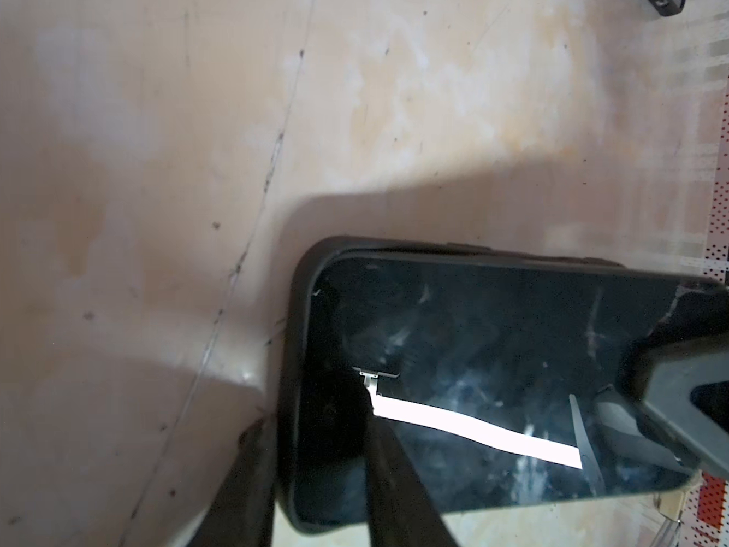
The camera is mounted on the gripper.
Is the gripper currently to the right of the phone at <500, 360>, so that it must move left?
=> no
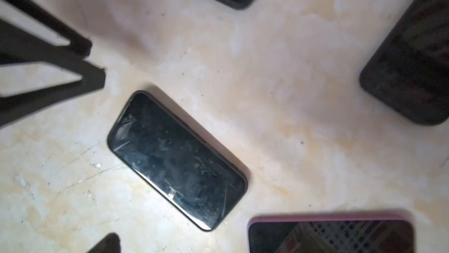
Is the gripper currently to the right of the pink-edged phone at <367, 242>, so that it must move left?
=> no
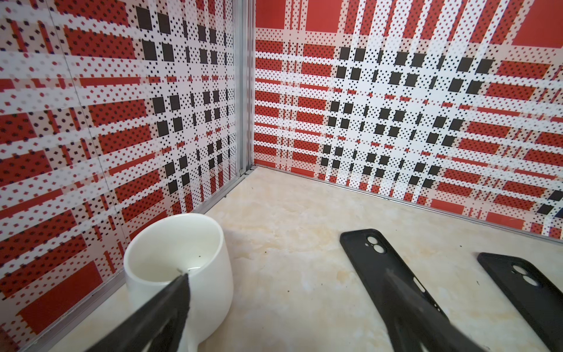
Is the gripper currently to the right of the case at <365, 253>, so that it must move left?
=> no
